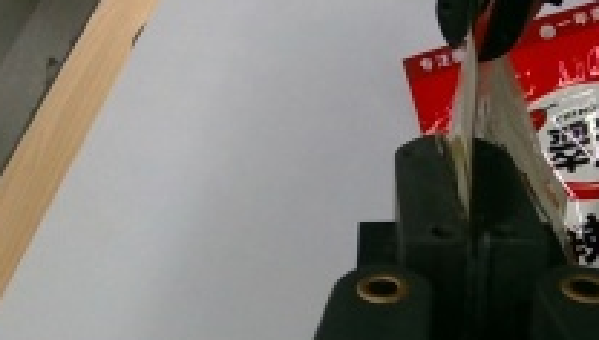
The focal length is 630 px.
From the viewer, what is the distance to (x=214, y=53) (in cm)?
43.4

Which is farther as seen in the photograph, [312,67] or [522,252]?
[312,67]

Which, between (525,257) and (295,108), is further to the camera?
(295,108)

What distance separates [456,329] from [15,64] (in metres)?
1.711

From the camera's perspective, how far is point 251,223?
0.359m

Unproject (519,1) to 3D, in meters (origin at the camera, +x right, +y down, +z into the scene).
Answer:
(0.052, -0.040, 0.142)

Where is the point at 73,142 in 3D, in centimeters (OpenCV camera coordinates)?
(-16.3, -2.0, 48.3)

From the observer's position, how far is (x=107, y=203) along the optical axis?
0.413 meters

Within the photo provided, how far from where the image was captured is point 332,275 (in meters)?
0.323

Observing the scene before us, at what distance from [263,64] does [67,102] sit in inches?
7.20

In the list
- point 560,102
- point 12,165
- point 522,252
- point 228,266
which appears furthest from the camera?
point 12,165

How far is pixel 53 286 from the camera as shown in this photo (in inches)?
15.81

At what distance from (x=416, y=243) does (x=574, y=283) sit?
0.020m

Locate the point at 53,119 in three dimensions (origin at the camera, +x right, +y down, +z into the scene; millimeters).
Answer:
(-186, -39, 505)

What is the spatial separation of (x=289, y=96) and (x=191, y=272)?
0.389 feet

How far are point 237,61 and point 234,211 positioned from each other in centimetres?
10.9

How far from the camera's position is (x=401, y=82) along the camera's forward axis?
1.171 feet

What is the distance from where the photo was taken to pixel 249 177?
374mm

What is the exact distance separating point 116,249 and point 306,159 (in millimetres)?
128

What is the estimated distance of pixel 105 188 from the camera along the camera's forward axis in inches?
16.54

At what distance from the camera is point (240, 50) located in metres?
0.425

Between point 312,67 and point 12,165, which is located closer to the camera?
point 312,67

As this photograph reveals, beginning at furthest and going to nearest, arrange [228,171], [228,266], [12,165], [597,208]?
[12,165], [228,171], [228,266], [597,208]
